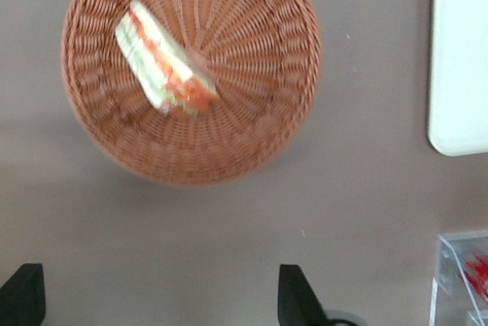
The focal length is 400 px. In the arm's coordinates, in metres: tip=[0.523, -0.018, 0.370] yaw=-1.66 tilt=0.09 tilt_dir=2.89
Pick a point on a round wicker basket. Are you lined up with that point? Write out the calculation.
Round wicker basket: pixel (234, 3)
Where the gripper would land: (187, 112)
Offset right in the picture ≈ 0.058 m
Offset up in the picture ≈ 0.131 m
Picture right, in the arm's axes = (cos(yaw), sin(yaw)) = (cos(-1.66), sin(-1.66)) = (-0.089, -0.996)
Picture up, in the arm's axes = (-sin(yaw), cos(yaw)) = (0.996, -0.089)
Move = offset right · picture right + offset up · picture up = 0.058 · (-0.089, -0.996) + 0.131 · (0.996, -0.089) = (0.125, -0.069) m
Goal = tip + move = (0.523, -0.018) + (0.125, -0.069) = (0.648, -0.087) m
Distance to move = √(0.125² + (-0.069)²) = 0.143 m
Lined up (within 0.02 m)? 0.143 ≥ 0.02, so no
